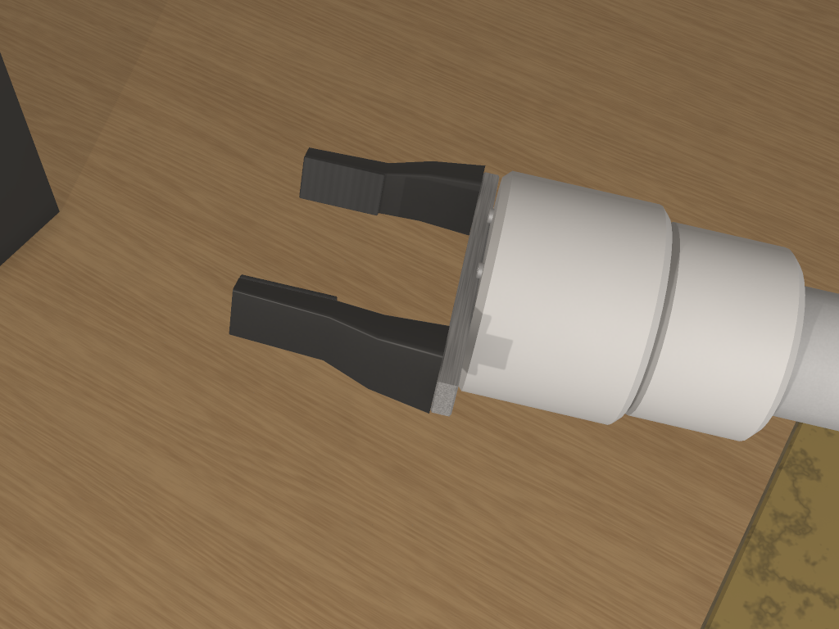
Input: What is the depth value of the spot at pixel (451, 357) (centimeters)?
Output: 30 cm
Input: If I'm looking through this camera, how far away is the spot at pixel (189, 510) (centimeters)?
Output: 151 cm
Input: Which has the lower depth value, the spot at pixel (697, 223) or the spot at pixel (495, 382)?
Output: the spot at pixel (495, 382)
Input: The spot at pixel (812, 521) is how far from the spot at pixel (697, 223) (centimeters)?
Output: 133 cm
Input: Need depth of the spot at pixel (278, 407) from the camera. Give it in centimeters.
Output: 161 cm
